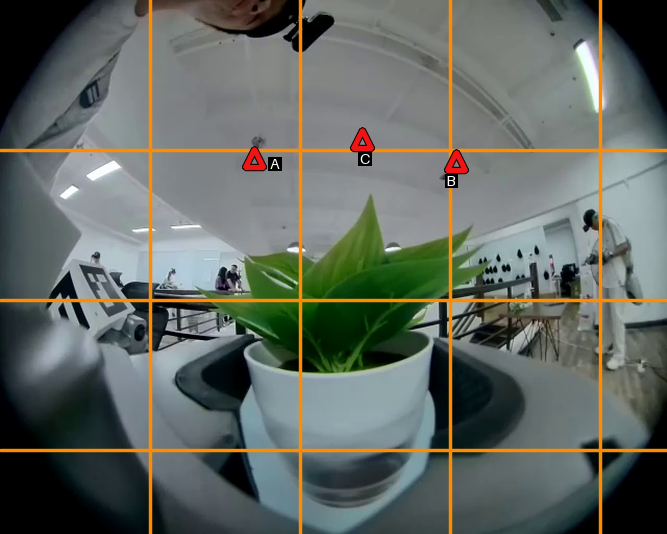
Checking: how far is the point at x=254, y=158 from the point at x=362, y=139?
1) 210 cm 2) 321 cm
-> 1
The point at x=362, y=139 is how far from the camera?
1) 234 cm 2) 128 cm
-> 1
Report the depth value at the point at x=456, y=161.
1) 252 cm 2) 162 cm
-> 1
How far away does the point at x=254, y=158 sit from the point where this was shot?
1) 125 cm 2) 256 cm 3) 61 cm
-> 2
